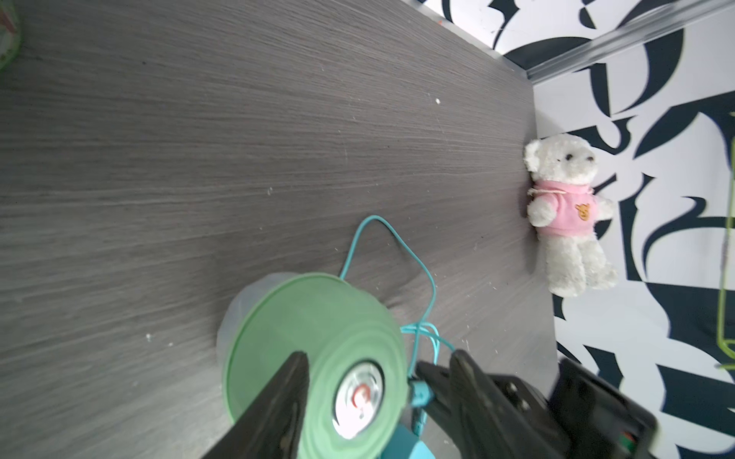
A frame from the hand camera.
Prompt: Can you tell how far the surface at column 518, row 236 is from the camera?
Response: 507 millimeters.

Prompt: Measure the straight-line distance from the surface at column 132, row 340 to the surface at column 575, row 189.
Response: 666 millimeters.

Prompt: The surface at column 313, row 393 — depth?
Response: 99 millimeters.

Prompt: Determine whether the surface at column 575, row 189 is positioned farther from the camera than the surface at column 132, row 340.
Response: Yep.

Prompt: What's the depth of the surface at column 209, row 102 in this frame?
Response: 177 millimeters.

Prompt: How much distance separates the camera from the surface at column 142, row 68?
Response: 155 millimeters.

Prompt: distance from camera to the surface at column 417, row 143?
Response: 321 millimeters.

